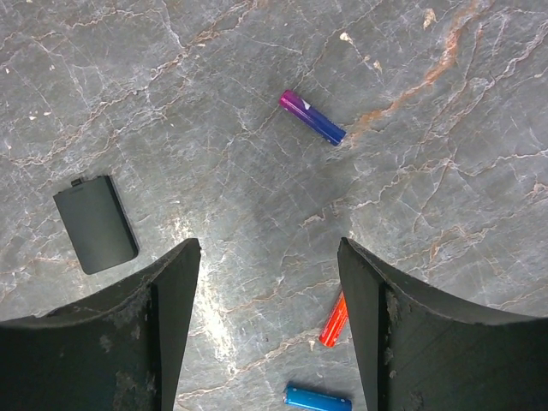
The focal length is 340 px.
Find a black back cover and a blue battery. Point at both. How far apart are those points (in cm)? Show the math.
Black back cover: pixel (90, 209), depth ≈ 21.1 cm
Blue battery: pixel (301, 398), depth ≈ 20.8 cm
Difference in the image plane ≈ 17.9 cm
Depth difference = 21.1 − 20.8 = 0.3 cm
Distance = √(difference in the image plane² + depth difference²) = √(17.9² + 0.3²) = 17.9 cm
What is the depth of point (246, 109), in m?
0.20
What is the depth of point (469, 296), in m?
0.20
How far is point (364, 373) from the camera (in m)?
0.11
